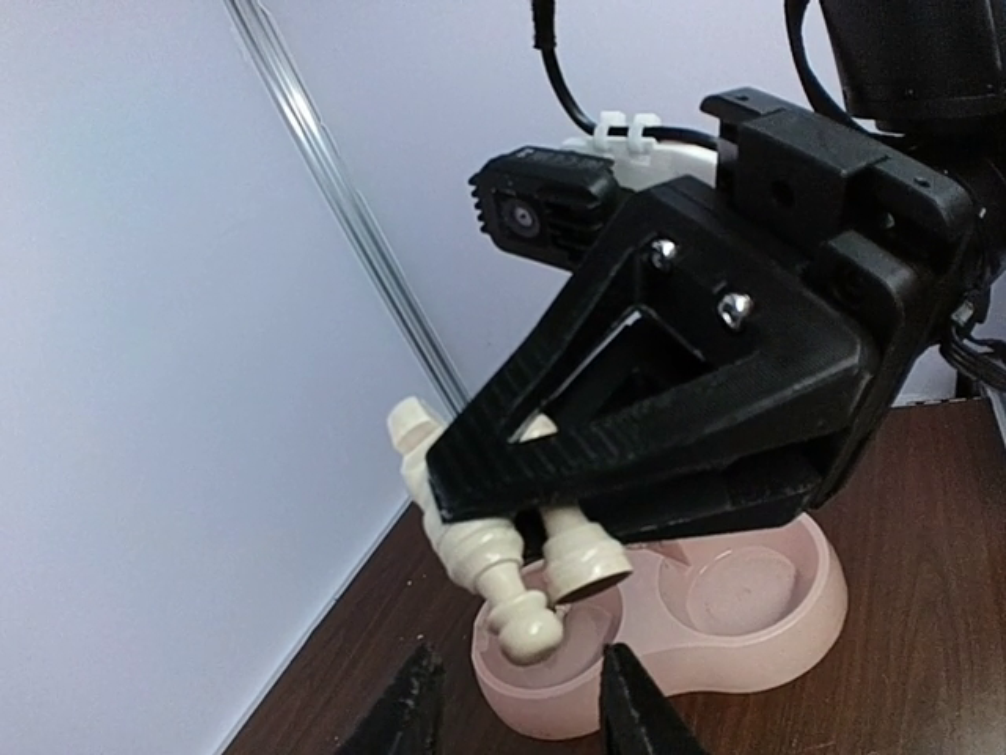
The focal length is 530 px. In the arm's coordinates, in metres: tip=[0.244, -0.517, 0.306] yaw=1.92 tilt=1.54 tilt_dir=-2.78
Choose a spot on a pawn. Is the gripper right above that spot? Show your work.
Pawn: pixel (480, 551)
Spot straight below the gripper: (523, 668)
Offset right in the image ≈ 0.003 m
Offset up in the image ≈ 0.008 m
Image right, in the arm's axes = (cos(yaw), sin(yaw)) = (cos(1.92), sin(1.92)) = (-0.342, 0.940)
Image up, in the arm's axes = (-sin(yaw), cos(yaw)) = (-0.940, -0.342)
Move = offset right · image right + offset up · image up = 0.003 · (-0.342, 0.940) + 0.008 · (-0.940, -0.342) = (-0.009, 0.000) m
Target = tip + move = (0.244, -0.517) + (-0.009, 0.000) = (0.235, -0.517) m
Distance to move = √((-0.009)² + 0.000²) = 0.009 m
Lined up (within 0.02 m)? 0.009 < 0.02, so yes
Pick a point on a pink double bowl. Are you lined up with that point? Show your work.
Pink double bowl: pixel (739, 612)
Spot straight below the gripper: (523, 668)
Offset right in the image ≈ 0.061 m
Offset up in the image ≈ 0.191 m
Image right, in the arm's axes = (cos(yaw), sin(yaw)) = (cos(1.92), sin(1.92)) = (-0.342, 0.940)
Image up, in the arm's axes = (-sin(yaw), cos(yaw)) = (-0.940, -0.342)
Move = offset right · image right + offset up · image up = 0.061 · (-0.342, 0.940) + 0.191 · (-0.940, -0.342) = (-0.200, -0.008) m
Target = tip + move = (0.244, -0.517) + (-0.200, -0.008) = (0.044, -0.525) m
Distance to move = √((-0.200)² + (-0.008)²) = 0.200 m
Lined up (within 0.02 m)? 0.200 ≥ 0.02, so no
